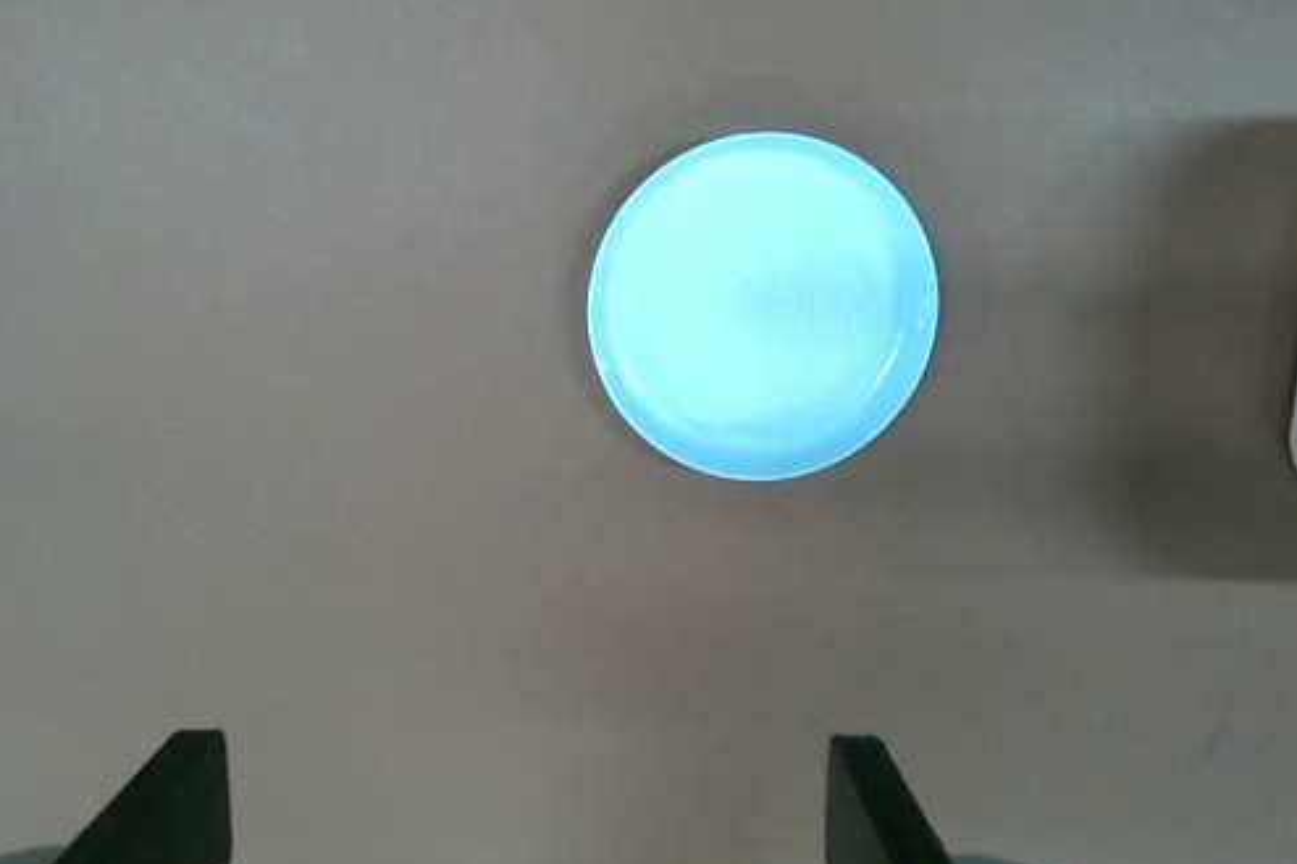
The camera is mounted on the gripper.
Input: the blue plate seen at (767, 279) how wide
Output: Around 0.19 m, I'd say.
